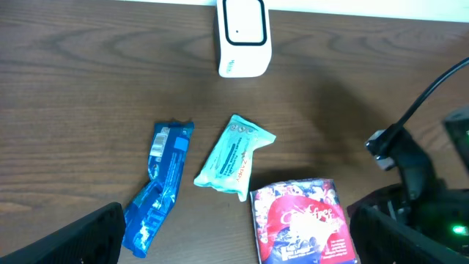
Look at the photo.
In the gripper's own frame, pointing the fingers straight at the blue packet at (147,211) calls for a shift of 4.5 inches to the left and 6.0 inches down.
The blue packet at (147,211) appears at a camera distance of 12.0 inches.
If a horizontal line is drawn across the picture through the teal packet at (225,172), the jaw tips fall below it.
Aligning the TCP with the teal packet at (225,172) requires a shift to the left.
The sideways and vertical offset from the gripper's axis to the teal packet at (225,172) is 0.6 inches to the left and 5.2 inches down.
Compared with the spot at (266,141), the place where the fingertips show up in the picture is lower.
